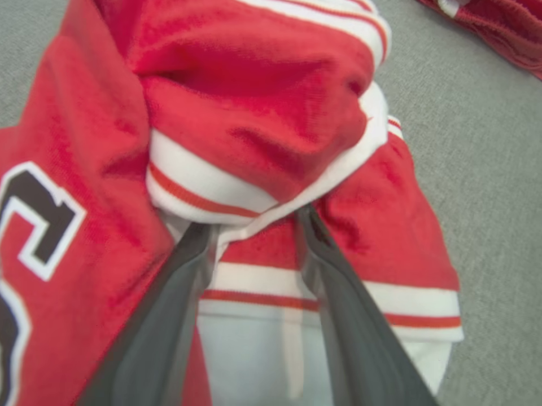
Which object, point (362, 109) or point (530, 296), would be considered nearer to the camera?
point (362, 109)

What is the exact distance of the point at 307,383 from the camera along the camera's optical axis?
9.2 centimetres

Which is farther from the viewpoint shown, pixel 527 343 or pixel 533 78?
pixel 533 78

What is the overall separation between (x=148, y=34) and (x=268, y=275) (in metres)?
0.08

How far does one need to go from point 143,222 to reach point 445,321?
0.328 feet

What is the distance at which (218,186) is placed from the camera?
7.5 centimetres

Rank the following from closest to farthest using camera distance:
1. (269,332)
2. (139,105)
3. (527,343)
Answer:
(139,105) → (269,332) → (527,343)

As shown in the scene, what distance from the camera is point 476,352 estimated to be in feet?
0.37

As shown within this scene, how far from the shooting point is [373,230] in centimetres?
9.5

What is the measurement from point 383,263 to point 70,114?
3.94 inches

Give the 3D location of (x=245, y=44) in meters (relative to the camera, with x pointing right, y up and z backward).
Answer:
(-0.006, 0.040, -0.067)

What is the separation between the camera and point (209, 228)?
3.37 inches

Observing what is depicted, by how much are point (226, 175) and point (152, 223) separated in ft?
0.09

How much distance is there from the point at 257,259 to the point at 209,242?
0.078 feet

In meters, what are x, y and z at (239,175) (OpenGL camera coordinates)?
(-0.009, 0.008, -0.075)

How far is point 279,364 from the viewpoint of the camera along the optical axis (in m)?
0.09

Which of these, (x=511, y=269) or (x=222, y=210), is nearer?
(x=222, y=210)

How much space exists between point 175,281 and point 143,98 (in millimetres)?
48

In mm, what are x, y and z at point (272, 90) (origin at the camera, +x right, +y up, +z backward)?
(1, 30, -73)

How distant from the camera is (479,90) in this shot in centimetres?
18.0

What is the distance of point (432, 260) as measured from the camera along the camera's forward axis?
9.8 cm

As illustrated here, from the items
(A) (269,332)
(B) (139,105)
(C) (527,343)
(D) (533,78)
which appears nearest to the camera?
(B) (139,105)

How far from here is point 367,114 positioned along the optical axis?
0.294 ft
